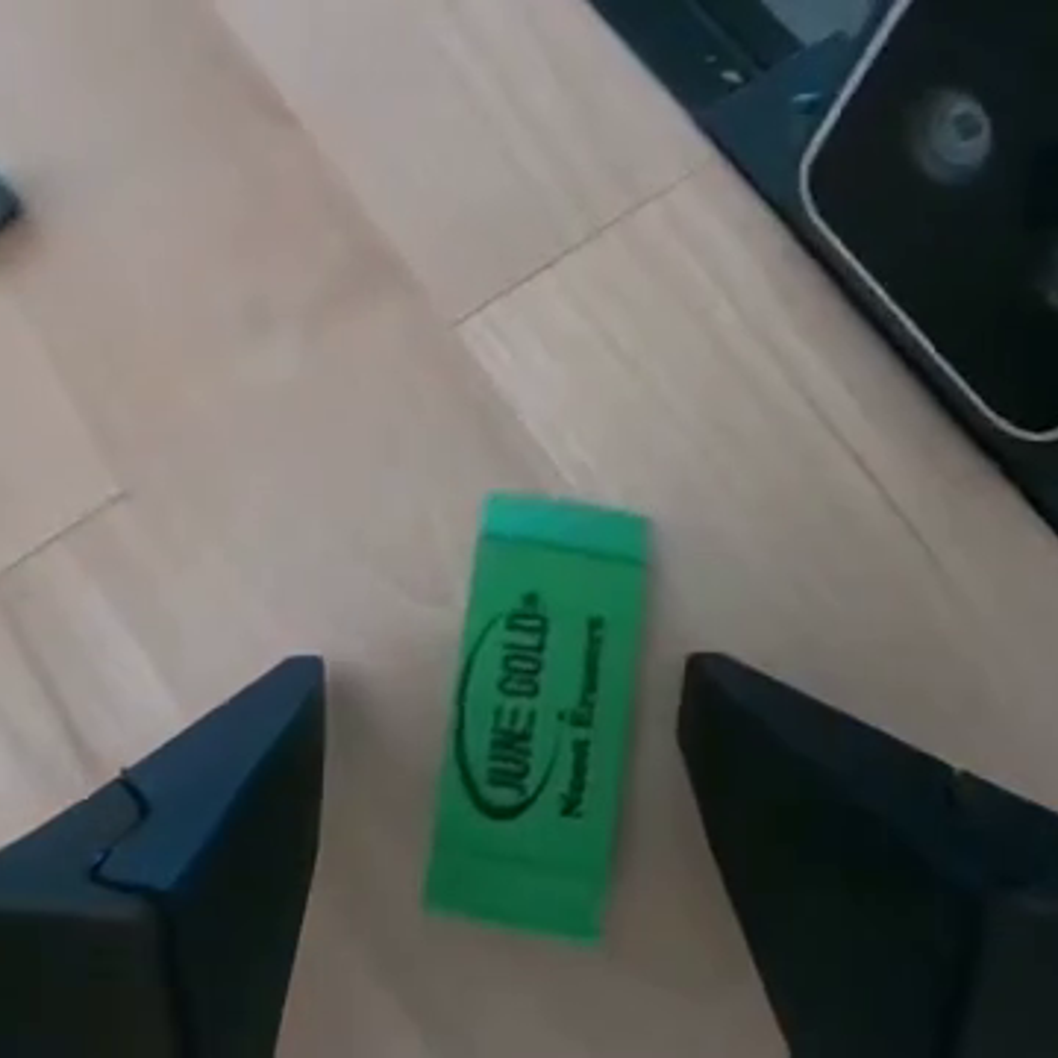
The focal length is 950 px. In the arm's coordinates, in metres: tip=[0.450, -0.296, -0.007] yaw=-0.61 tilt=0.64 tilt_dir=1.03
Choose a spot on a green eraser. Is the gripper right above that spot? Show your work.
Green eraser: pixel (542, 715)
Going straight down, the gripper lands at: (512, 703)
Gap right in the image: about 0.003 m
Gap up in the image: about -0.003 m
Image right, in the arm's axes = (cos(yaw), sin(yaw)) = (cos(-0.61), sin(-0.61)) = (0.820, -0.573)
Image up, in the arm's axes = (-sin(yaw), cos(yaw)) = (0.573, 0.820)
Move = gap right * image right + gap up * image up = 0.003 * (0.820, -0.573) + (-0.003) * (0.573, 0.820) = (0.001, -0.004) m
Goal = tip + move = (0.450, -0.296) + (0.001, -0.004) = (0.451, -0.300) m
Distance to move = sqrt(0.001^2 + (-0.004)^2) = 0.004 m
Lined up (within 0.02 m)? 0.004 < 0.02, so yes
